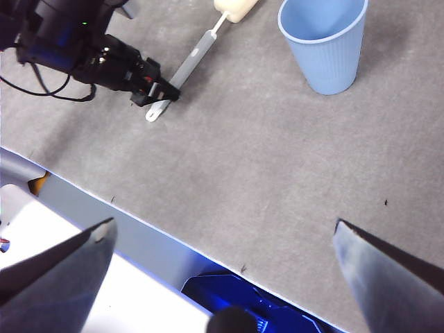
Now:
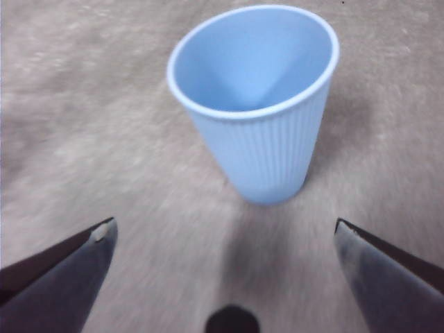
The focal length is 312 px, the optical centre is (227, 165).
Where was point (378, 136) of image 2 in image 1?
[408, 51]
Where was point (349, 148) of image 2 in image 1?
[388, 59]
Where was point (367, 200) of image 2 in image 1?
[390, 91]
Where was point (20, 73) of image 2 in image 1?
[167, 12]
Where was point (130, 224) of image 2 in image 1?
[249, 106]
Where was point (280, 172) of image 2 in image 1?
[334, 71]
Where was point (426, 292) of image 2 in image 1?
on the gripper
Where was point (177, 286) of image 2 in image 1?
[275, 135]
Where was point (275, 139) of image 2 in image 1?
[330, 52]
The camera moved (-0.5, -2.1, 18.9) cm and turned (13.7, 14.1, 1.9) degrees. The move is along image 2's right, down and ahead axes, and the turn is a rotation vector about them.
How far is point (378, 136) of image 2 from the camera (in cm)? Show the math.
In image 1: (408, 51)
Lens distortion: small
With the camera's turn undone = (408, 51) rotated by (-13.7, -14.1, -1.9) degrees = (308, 133)
Disparity in x = 308 - 378 = -70 px
Pixels from centre = 308 - 227 = 81 px
Depth = (focal length * move right - pixels from centre * move ahead) / disparity = (312 * (-0.5) - 81 * 18.9) / (-70) = (-156 - 1530.9) / (-70) = -1686.9 / (-70) = 24.1 cm
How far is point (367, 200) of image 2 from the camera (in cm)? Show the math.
In image 1: (390, 91)
Lens distortion: small
With the camera's turn undone = (390, 91) rotated by (-13.7, -14.1, -1.9) degrees = (298, 167)
Disparity in x = 298 - 367 = -69 px
Pixels from centre = 298 - 227 = 71 px
Depth = (focal length * move right - pixels from centre * move ahead) / disparity = (312 * (-0.5) - 71 * 18.9) / (-69) = (-156 - 1341.9) / (-69) = -1497.9 / (-69) = 21.7 cm
